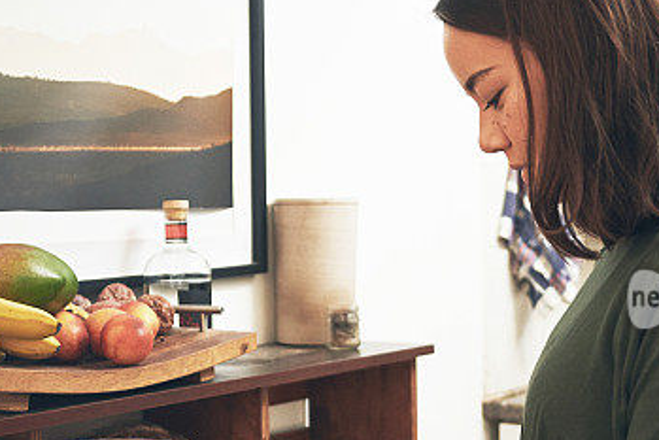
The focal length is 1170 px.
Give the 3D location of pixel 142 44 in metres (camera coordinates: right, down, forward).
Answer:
(-0.30, -0.28, 1.88)

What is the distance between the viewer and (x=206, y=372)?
1.60m

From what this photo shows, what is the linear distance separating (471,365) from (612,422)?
178 centimetres

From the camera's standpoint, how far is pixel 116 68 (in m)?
1.83

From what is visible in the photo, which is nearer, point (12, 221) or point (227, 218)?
point (12, 221)

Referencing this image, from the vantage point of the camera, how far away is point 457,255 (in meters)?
2.78

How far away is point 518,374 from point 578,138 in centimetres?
204

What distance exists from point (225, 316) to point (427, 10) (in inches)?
39.1

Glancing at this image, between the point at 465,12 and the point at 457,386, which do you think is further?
the point at 457,386

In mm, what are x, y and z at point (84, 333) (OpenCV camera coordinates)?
(-308, 142, 1460)

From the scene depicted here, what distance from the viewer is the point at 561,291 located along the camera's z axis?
3.15 metres

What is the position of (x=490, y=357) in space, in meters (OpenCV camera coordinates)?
(0.40, 0.34, 2.92)

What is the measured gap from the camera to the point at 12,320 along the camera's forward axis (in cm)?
137

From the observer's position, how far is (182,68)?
1.96 metres

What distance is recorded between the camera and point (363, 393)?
2.14 meters

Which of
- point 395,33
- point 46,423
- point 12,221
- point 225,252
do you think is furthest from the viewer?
point 395,33

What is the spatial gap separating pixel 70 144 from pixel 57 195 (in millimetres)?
82

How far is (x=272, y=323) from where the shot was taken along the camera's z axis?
2.13 metres

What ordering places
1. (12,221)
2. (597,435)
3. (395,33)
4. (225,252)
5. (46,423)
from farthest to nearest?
(395,33)
(225,252)
(12,221)
(46,423)
(597,435)

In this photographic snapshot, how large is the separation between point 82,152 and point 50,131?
2.8 inches

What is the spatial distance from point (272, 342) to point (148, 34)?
597 mm

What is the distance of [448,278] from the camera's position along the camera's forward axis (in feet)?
8.95
